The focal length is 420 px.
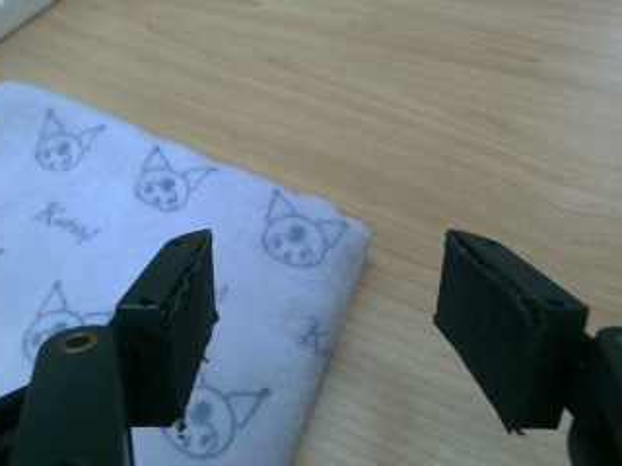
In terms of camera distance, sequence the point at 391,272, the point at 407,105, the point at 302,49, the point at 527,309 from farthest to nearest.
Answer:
the point at 302,49 → the point at 407,105 → the point at 391,272 → the point at 527,309

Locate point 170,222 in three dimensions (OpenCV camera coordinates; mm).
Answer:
(-49, -4, 143)

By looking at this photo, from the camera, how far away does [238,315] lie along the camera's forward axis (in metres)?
0.127

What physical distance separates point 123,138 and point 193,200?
0.139 ft

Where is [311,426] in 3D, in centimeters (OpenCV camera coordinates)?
(0.0, 6.1, 13.4)

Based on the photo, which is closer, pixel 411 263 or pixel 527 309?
pixel 527 309

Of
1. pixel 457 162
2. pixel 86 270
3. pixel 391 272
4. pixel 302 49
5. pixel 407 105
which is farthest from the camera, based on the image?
pixel 302 49

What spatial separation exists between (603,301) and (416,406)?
0.268 ft

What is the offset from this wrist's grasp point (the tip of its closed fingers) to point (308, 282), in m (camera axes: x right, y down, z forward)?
(-0.004, 0.009, 0.019)

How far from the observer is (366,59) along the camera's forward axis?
0.242m

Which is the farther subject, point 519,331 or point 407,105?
point 407,105

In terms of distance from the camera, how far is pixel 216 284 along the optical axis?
0.132 meters

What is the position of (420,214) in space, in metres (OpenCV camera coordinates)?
(0.046, -0.008, 0.181)

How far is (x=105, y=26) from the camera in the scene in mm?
266

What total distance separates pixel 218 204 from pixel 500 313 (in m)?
0.097

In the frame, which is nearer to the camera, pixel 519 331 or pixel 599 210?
pixel 519 331

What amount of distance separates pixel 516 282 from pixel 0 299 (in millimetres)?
147

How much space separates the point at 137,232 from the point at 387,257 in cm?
9.4

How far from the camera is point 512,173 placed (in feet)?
0.634

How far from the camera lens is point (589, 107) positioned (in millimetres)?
218

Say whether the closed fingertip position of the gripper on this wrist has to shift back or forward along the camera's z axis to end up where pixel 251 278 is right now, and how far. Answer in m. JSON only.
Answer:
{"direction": "forward", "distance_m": 0.020}

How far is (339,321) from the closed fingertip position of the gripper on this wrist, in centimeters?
3.2

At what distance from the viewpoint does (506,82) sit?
0.230 meters

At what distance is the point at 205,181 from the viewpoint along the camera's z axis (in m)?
0.150

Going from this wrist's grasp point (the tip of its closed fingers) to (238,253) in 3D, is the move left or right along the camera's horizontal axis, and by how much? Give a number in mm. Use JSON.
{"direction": "left", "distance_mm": 27}

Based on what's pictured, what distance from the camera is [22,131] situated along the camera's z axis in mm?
165

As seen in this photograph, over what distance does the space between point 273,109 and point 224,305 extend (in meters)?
0.125
